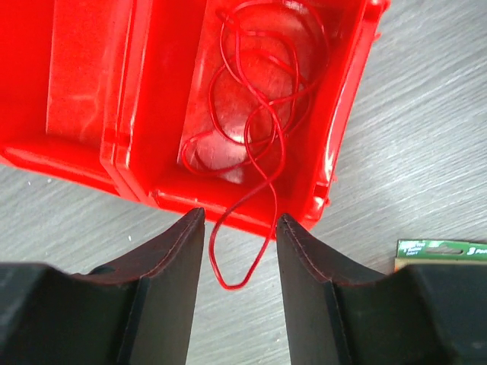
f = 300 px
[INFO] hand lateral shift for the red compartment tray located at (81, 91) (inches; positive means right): -5.2
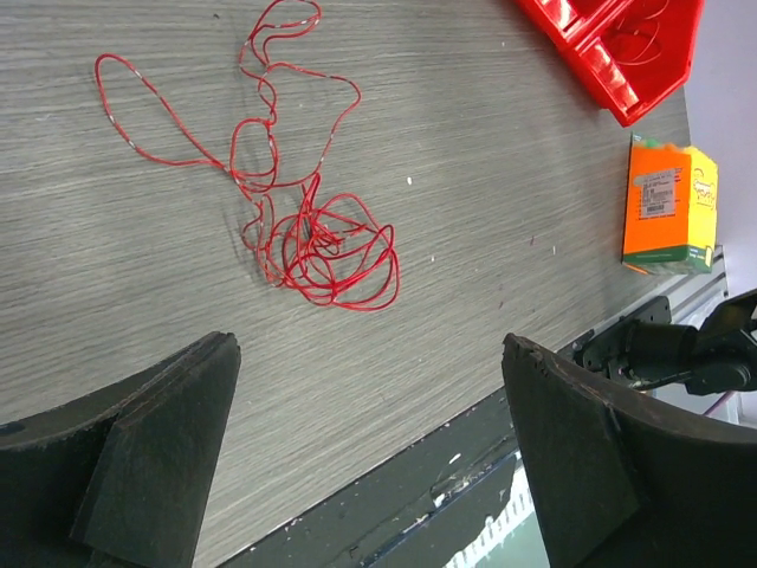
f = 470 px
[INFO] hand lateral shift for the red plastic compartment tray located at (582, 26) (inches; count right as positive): 7.2
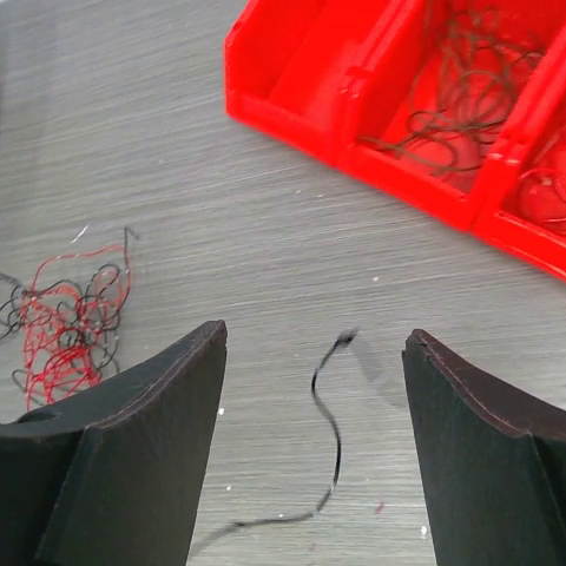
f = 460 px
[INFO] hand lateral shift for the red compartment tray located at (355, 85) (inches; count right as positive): 1.0
